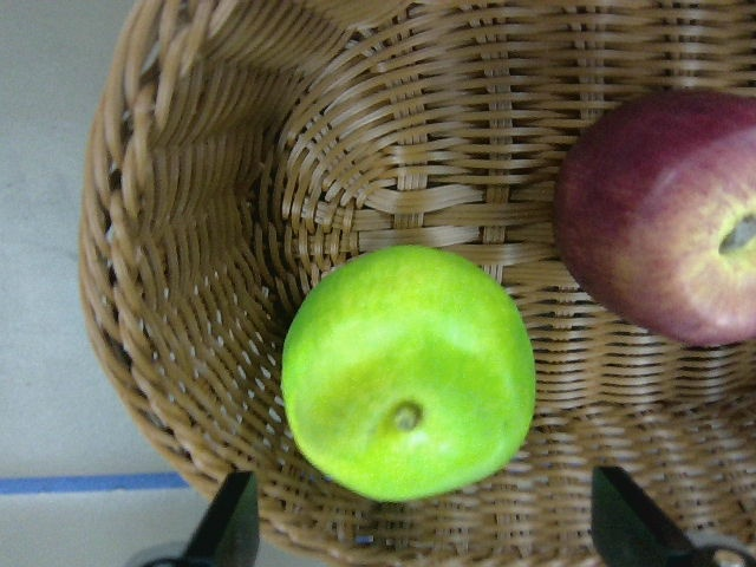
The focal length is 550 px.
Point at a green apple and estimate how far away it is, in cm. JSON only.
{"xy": [408, 369], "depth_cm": 14.8}
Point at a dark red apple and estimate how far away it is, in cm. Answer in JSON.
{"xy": [655, 200], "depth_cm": 15.0}
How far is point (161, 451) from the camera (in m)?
0.171
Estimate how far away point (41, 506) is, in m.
0.260
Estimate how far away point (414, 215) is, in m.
0.207
